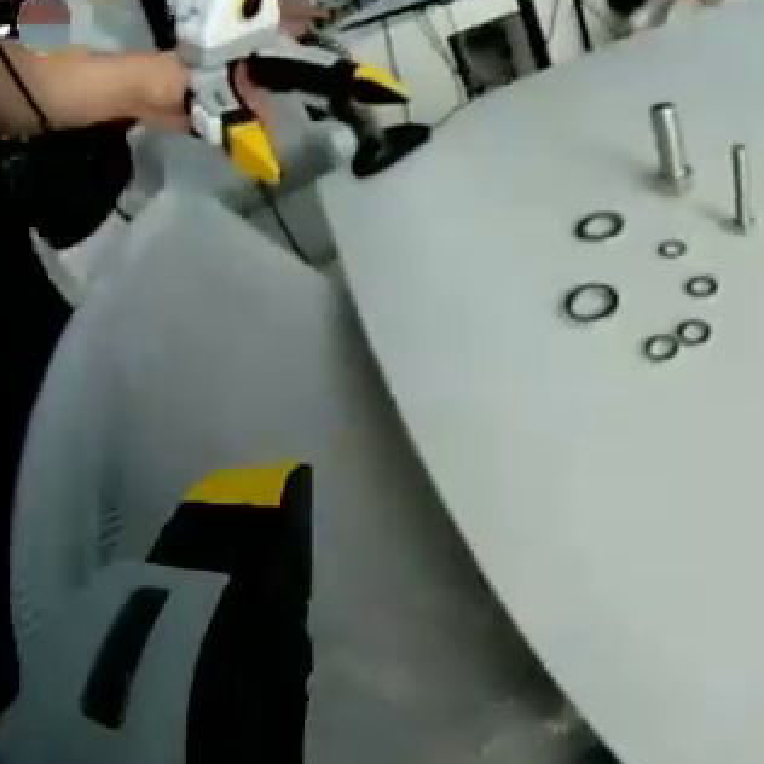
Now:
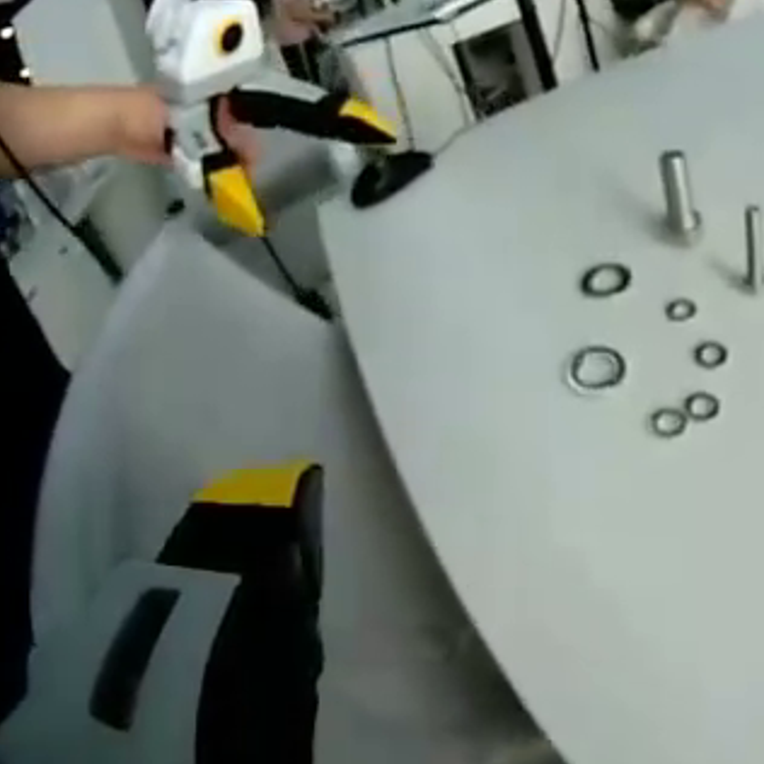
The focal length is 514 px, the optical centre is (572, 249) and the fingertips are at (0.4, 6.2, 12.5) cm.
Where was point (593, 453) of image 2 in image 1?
[587, 382]
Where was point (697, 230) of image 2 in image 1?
[687, 180]
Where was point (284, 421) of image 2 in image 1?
[283, 380]
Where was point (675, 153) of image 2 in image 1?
[665, 104]
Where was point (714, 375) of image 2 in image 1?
[705, 304]
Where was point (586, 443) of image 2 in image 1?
[580, 372]
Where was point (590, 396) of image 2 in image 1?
[583, 327]
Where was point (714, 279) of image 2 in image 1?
[704, 222]
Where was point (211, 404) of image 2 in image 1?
[214, 348]
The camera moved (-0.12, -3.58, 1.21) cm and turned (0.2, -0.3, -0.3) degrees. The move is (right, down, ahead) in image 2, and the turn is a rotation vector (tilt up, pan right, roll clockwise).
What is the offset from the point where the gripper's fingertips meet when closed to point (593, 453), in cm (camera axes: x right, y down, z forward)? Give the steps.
Match in image 1: (587, 382)
Lens distortion: too large to triangulate
Depth ≈ 24.6 cm
Right of the camera ≈ 1.1 cm
Down from the camera ≈ 10.4 cm
Offset = (right, down, depth) - fingertips = (1.1, 10.4, 24.6) - (0.4, 6.2, 12.5) = (0.7, 4.2, 12.1) cm
Would closing now pinch that exact spot? no
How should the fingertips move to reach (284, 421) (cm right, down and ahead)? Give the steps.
Match in image 1: (283, 380)
Lens distortion: too large to triangulate
Depth ≈ 28.1 cm
Right of the camera ≈ -18.7 cm
Down from the camera ≈ 11.2 cm
Offset = (right, down, depth) - fingertips = (-18.7, 11.2, 28.1) - (0.4, 6.2, 12.5) = (-19.1, 5.0, 15.6) cm
Would closing now pinch that exact spot? no
